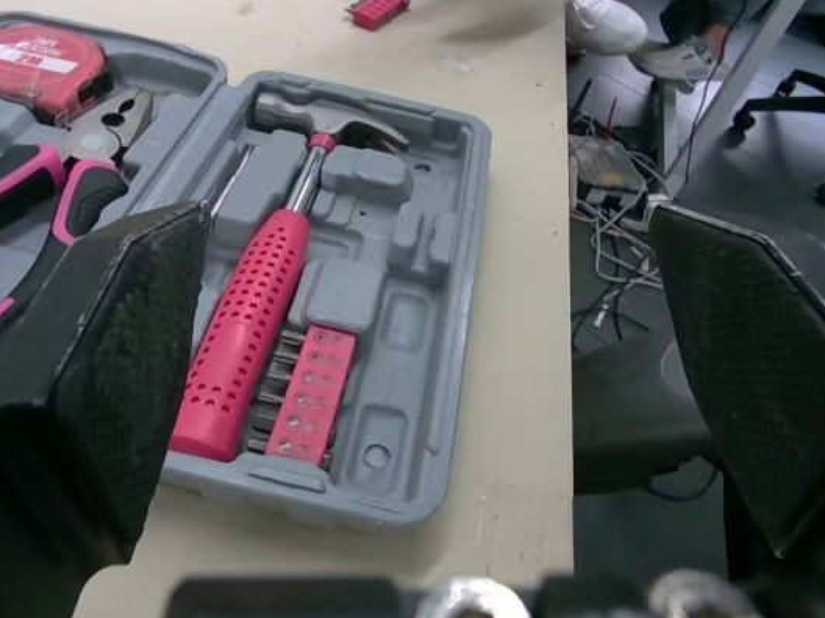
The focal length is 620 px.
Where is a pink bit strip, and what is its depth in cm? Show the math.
Position in the image: (308, 389)
Opposite edges: (287, 387), (339, 404)
Size in the image = sqrt((339 - 287)^2 + (404 - 387)^2) = 55 px
True size: about 1.7 cm
Distance from the camera = focal length * true size / size in the image = 620 * 1.7 / 55 = 19.2 cm
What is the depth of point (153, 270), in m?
0.07
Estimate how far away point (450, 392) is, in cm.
19.2
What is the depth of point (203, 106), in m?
0.27
